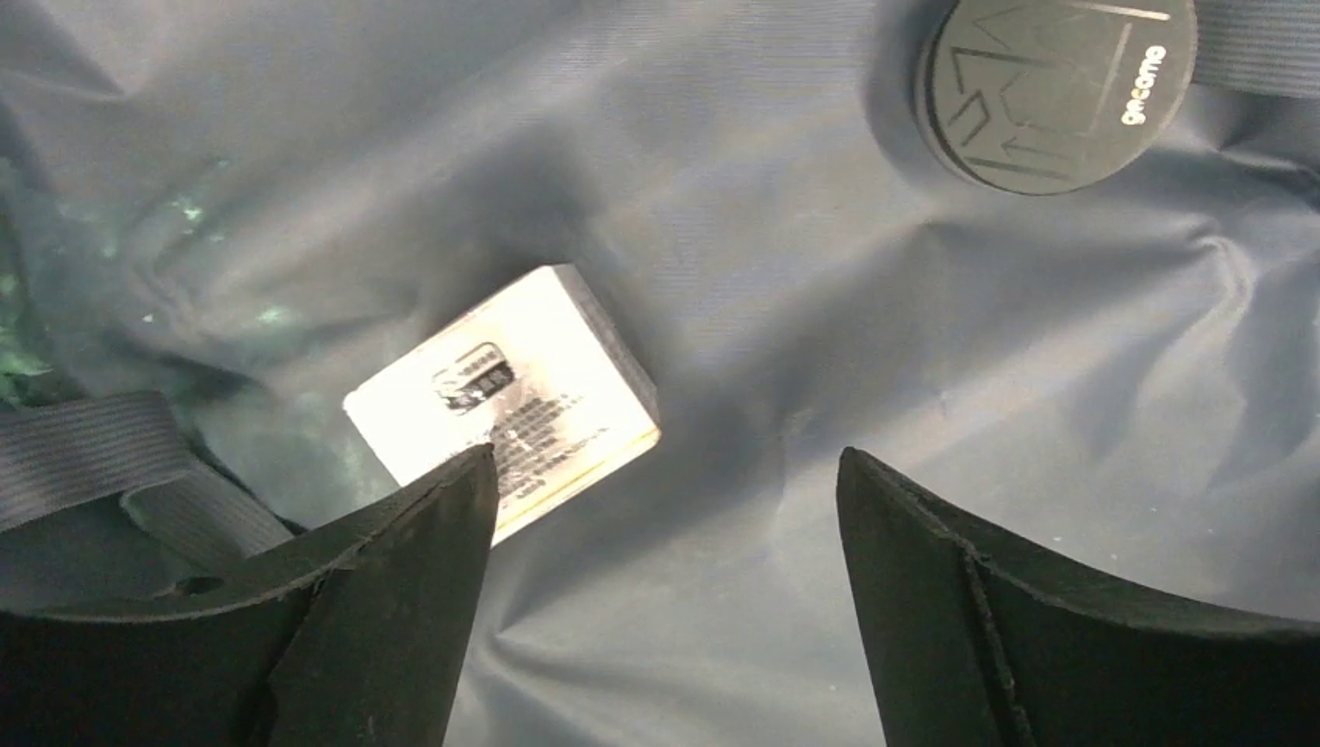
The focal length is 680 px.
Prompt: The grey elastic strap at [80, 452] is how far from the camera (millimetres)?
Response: 146 millimetres

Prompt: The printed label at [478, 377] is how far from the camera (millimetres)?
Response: 149 millimetres

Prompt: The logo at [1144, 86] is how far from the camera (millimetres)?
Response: 167 millimetres

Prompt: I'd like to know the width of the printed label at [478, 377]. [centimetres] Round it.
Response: 1 centimetre

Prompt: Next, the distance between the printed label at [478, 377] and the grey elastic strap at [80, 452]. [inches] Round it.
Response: 3 inches

